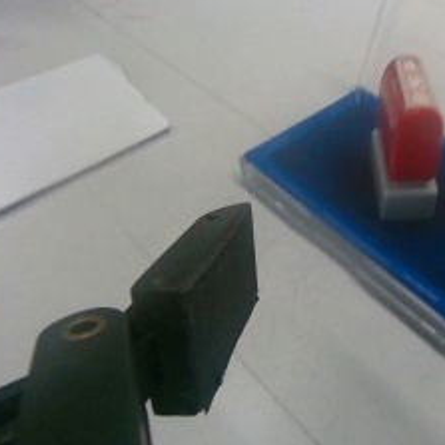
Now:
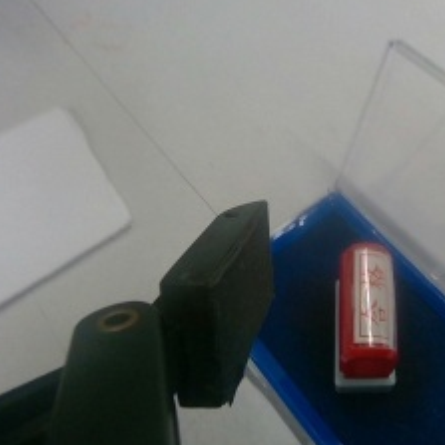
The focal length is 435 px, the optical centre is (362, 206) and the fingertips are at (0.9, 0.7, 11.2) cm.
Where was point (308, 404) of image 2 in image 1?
[355, 228]
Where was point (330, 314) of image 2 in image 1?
[365, 167]
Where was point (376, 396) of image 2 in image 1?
[418, 221]
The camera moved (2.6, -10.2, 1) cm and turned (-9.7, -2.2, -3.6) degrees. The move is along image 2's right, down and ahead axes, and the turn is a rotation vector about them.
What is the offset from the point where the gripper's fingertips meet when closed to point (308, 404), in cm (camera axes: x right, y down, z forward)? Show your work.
In image 1: (355, 228)
Lens distortion: small
With the camera's turn undone = (355, 228) rotated by (9.7, 2.2, 3.6) degrees = (373, 154)
Disparity in y = 154 - 404 = -250 px
Pixels from centre = 154 - 206 = -52 px
Depth = (focal length * move down - pixels from centre * move ahead) / disparity = (435 * (-10.2) - (-52) * 1) / (-250) = (-4437 - (-52)) / (-250) = -4385 / (-250) = 17.5 cm
Right of the camera = (x - centre x) * depth / focal length = (308 - 362) * 17.5 / 435 = -2.2 cm
Down from the camera = (y - centre y) * depth / focal length = (404 - 206) * 17.5 / 435 = 8.0 cm
Offset = (right, down, depth) - fingertips = (-2.2, 8.0, 17.5) - (0.9, 0.7, 11.2) = (-3.1, 7.3, 6.3) cm
Would the fingertips close on that exact spot? no
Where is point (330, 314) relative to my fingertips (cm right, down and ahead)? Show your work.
In image 1: (365, 167)
Lens distortion: small
With the camera's turn undone = (365, 167) rotated by (9.7, 2.2, 3.6) degrees = (387, 92)
Disparity in y = 92 - 314 = -222 px
Pixels from centre = 92 - 206 = -114 px
Depth = (focal length * move down - pixels from centre * move ahead) / disparity = (435 * (-10.2) - (-114) * 1) / (-222) = (-4437 - (-114)) / (-222) = -4323 / (-222) = 19.5 cm
Right of the camera = (x - centre x) * depth / focal length = (330 - 362) * 19.5 / 435 = -1.4 cm
Down from the camera = (y - centre y) * depth / focal length = (314 - 206) * 19.5 / 435 = 4.8 cm
Offset = (right, down, depth) - fingertips = (-1.4, 4.8, 19.5) - (0.9, 0.7, 11.2) = (-2.3, 4.1, 8.3) cm
Would the fingertips close on that exact spot? no
